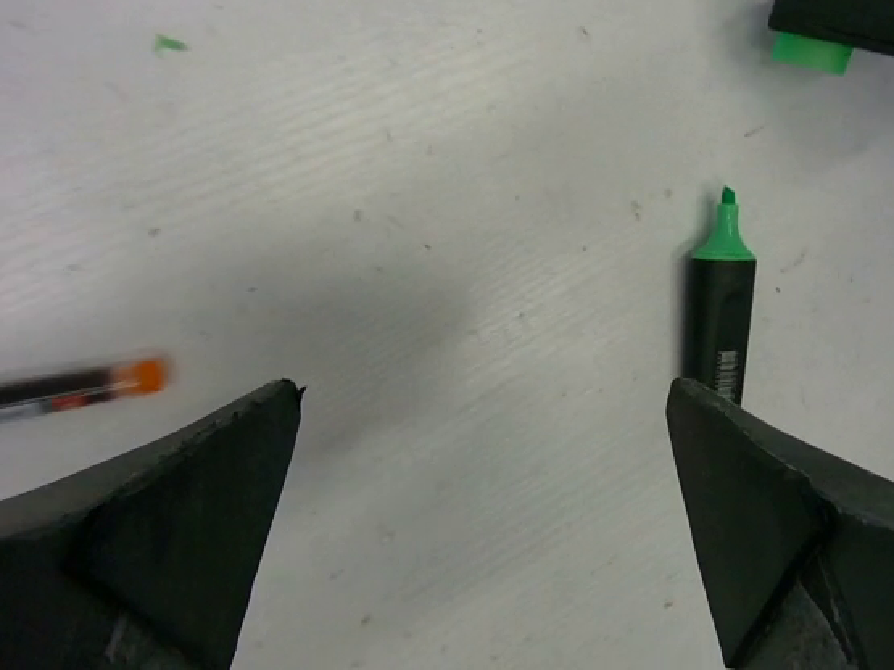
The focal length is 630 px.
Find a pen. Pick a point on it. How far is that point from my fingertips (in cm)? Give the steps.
Where the fingertips would meet: pixel (490, 392), depth: about 14.8 cm
Pen: pixel (720, 271), depth: about 23.3 cm
Ahead = object depth - fingertip depth = 23.3 - 14.8 = 8.5 cm
Right of the fingertips: about 8.1 cm
Down from the fingertips: about -3.1 cm
Straight-line distance = sqrt(ahead^2 + right^2 + down^2) = sqrt(8.5^2 + 8.1^2 + (-3.1)^2) = 12.1 cm
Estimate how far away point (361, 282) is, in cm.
19.9
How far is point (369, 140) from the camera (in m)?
0.196
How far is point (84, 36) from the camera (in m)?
0.166
